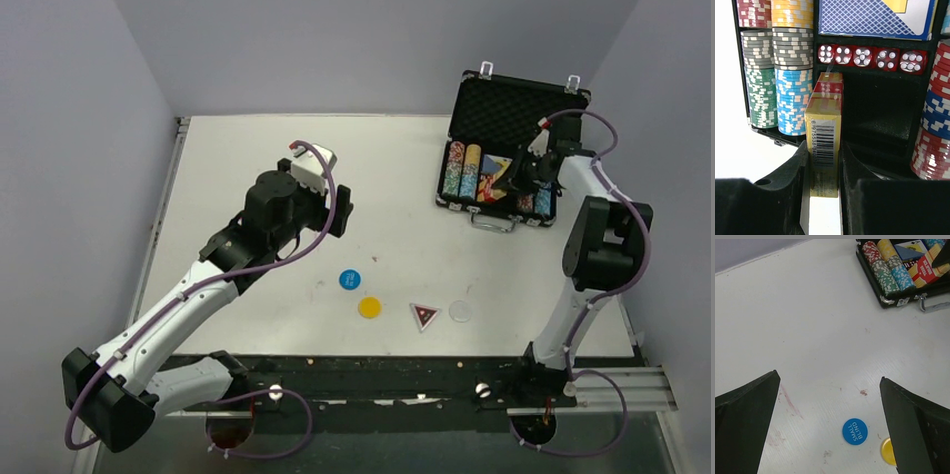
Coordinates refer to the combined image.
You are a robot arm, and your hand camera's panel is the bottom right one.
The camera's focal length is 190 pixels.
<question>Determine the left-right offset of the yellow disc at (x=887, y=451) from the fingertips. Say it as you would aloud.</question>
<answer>four inches to the right</answer>
